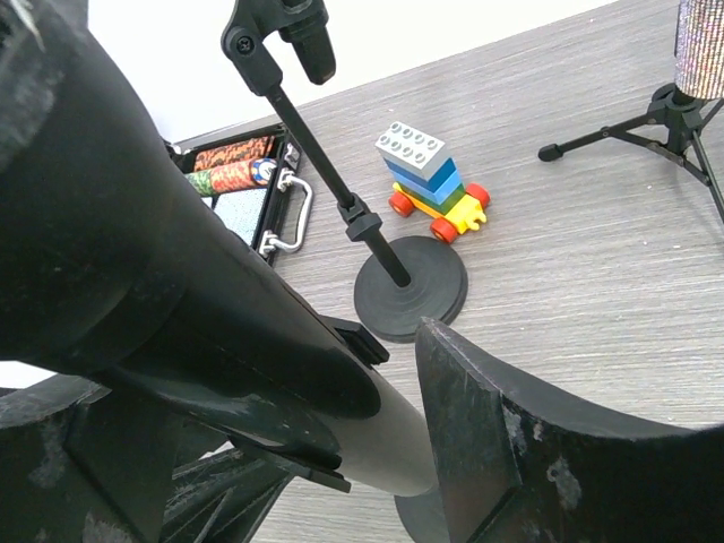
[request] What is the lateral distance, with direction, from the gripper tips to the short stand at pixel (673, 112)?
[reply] Right: 11 inches
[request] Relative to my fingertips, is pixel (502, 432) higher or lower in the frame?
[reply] Lower
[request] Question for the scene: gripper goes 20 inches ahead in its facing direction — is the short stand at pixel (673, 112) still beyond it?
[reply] No
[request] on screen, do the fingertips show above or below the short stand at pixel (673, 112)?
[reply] Below
